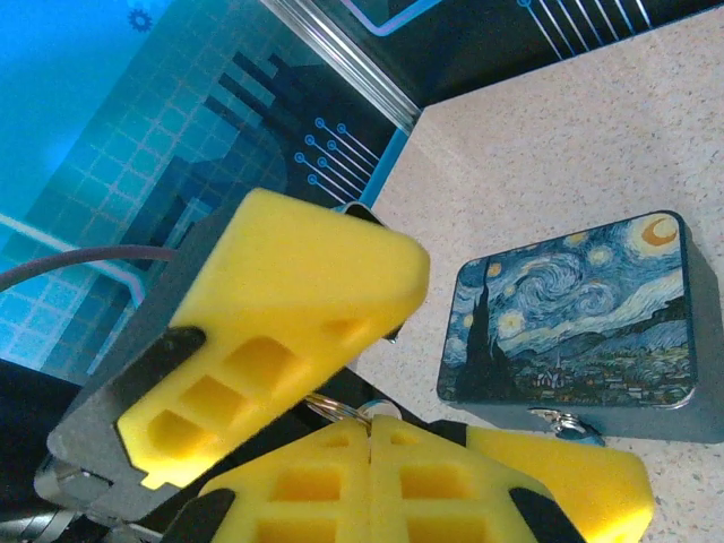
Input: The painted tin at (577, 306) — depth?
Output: About 294 millimeters
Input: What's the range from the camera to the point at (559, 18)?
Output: About 539 millimeters
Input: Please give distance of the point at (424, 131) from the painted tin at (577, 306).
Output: About 535 millimeters
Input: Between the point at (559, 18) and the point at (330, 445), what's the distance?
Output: About 627 millimeters
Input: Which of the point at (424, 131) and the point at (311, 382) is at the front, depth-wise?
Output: The point at (311, 382)
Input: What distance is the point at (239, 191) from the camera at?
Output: About 726 millimeters
